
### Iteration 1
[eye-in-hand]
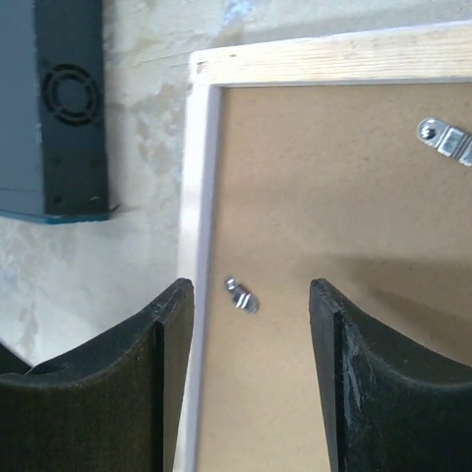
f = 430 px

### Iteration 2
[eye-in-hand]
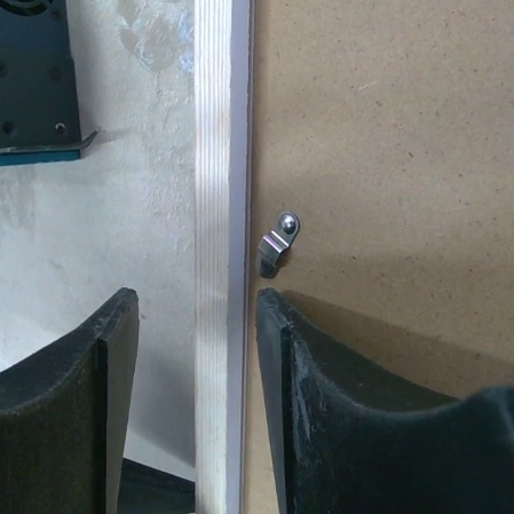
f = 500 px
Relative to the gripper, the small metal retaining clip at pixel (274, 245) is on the right.
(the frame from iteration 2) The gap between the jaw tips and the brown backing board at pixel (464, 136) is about 0.082 m.
